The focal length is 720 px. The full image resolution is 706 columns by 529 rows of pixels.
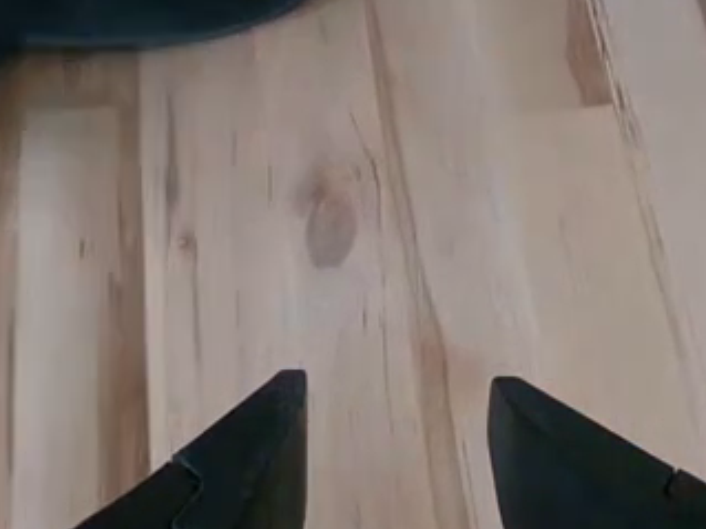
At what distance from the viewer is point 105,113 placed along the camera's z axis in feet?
0.886

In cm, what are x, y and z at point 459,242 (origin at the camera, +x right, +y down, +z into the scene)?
(3.7, -0.8, 25.3)

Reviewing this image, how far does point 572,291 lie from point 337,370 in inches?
3.35

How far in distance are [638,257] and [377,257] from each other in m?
0.091

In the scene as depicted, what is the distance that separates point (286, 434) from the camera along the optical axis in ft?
0.272

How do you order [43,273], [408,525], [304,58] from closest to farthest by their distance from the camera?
[408,525], [43,273], [304,58]

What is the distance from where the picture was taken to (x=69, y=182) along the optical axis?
26.0 cm

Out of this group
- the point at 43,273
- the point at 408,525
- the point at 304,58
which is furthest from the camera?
the point at 304,58

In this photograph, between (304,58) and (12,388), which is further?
(304,58)

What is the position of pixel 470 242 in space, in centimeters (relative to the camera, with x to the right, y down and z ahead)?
(4.1, -0.8, 25.3)

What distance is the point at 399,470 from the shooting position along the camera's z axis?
226 mm

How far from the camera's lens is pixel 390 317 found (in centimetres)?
24.4

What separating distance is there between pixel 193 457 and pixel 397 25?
0.240 metres

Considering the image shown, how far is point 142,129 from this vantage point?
26.8 cm

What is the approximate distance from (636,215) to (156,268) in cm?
17.1

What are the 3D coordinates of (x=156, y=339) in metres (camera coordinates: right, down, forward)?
(-0.066, 0.025, 0.241)

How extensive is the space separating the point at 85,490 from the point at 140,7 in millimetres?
176

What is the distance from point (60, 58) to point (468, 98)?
0.517 ft

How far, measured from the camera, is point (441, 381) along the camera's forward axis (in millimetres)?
236

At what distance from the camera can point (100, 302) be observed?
0.245 m

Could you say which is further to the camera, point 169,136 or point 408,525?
point 169,136

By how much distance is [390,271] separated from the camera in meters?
0.249
